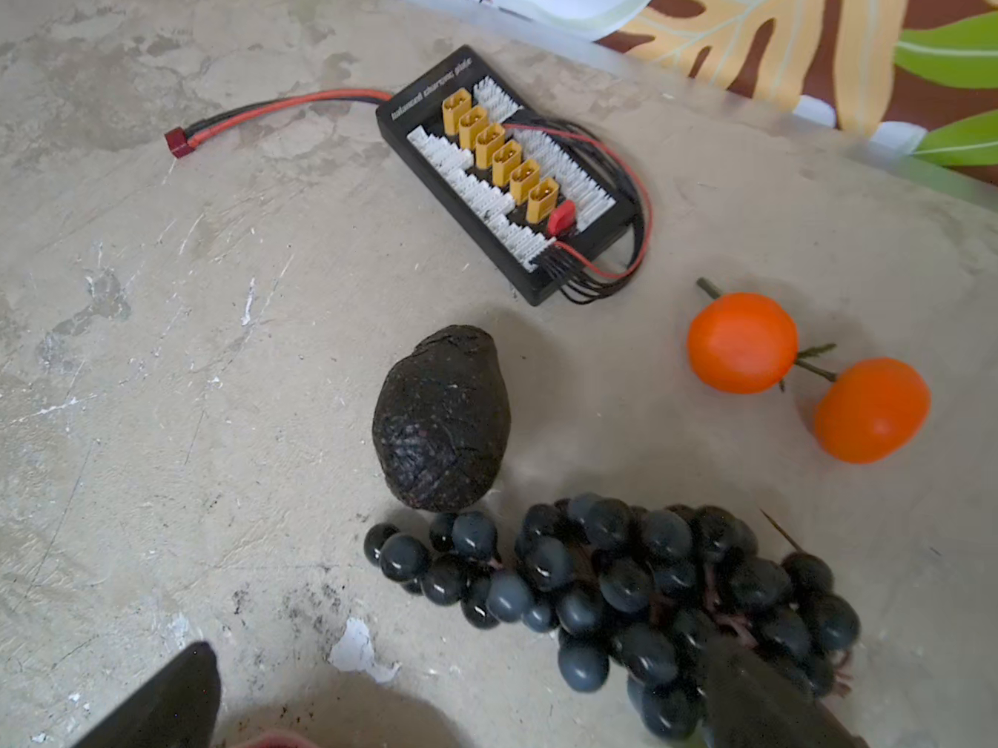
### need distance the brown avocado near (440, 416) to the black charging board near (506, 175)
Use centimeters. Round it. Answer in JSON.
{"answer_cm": 14}

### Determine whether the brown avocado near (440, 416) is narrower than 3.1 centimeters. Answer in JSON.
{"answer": false}

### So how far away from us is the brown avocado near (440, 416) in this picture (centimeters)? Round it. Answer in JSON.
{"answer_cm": 19}

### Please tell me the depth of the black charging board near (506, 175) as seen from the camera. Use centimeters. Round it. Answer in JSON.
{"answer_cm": 26}

